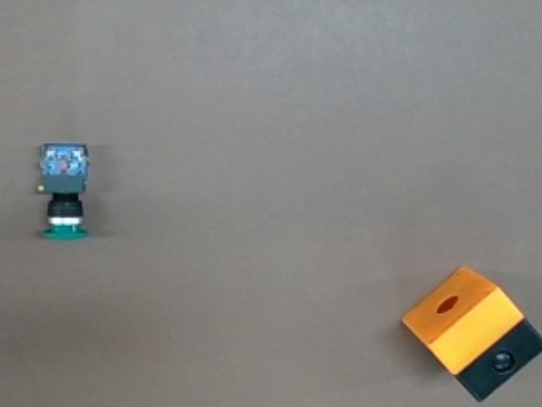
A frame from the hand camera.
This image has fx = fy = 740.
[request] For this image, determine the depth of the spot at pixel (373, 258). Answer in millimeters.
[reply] ~650 mm.
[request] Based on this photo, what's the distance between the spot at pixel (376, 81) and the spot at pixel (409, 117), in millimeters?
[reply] ~41 mm.
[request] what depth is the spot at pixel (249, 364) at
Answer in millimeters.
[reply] ~652 mm.
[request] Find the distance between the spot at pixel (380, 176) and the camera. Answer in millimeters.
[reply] ~639 mm.
